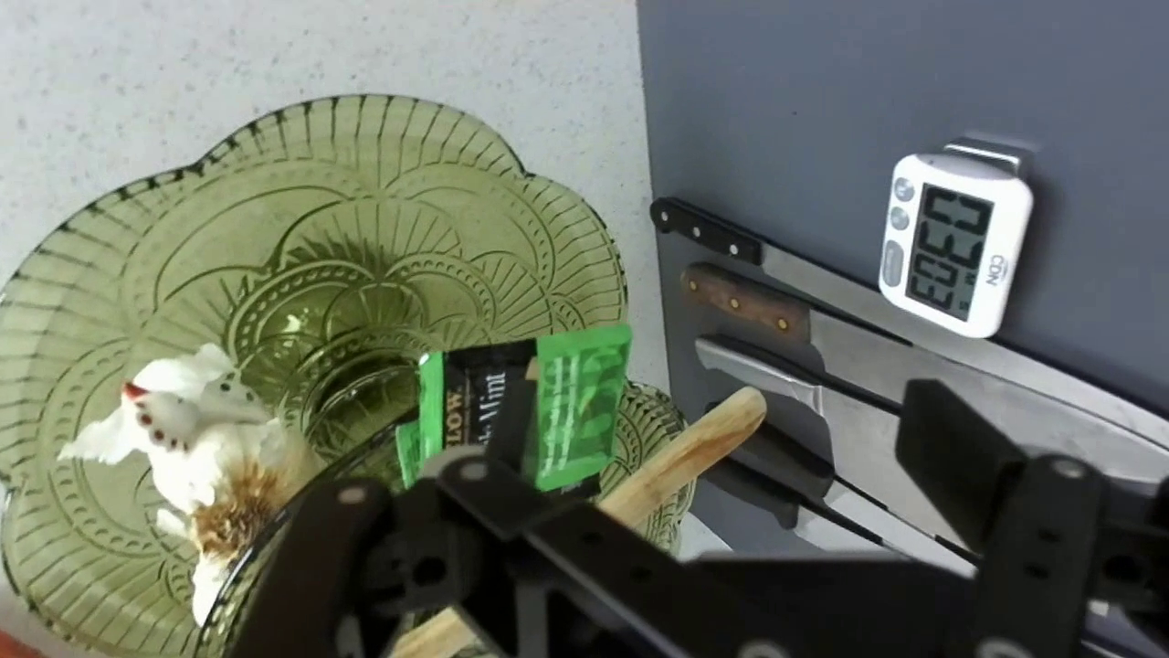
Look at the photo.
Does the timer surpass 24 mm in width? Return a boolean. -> True
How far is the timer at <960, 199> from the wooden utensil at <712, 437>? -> Around 151 mm, point to point.
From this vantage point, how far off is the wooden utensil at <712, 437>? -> 296 mm from the camera.
